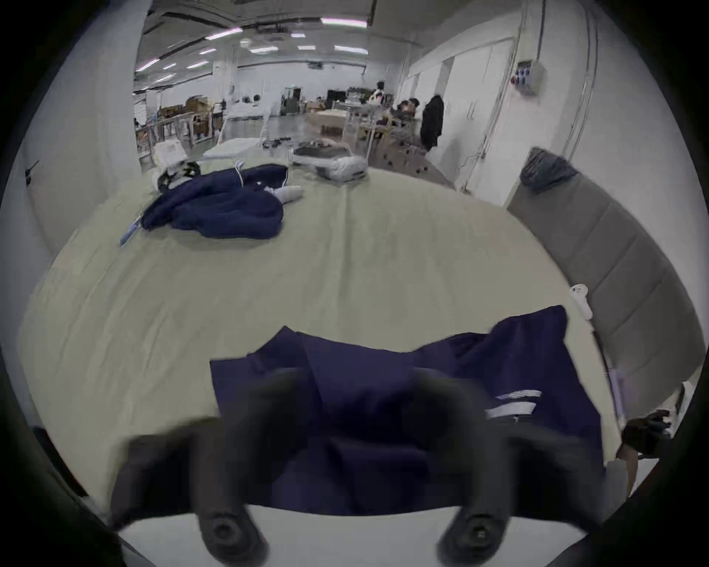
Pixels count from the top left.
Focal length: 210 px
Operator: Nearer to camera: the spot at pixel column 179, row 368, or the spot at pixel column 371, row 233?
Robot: The spot at pixel column 179, row 368
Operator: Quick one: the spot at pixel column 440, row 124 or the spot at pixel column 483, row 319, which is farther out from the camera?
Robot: The spot at pixel column 440, row 124
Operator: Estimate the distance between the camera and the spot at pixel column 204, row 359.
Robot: 20.7 cm
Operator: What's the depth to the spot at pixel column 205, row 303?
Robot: 25.6 cm
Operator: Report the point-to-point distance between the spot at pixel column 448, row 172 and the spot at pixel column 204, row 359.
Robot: 341.2 cm
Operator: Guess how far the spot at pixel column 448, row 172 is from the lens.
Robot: 265.6 cm
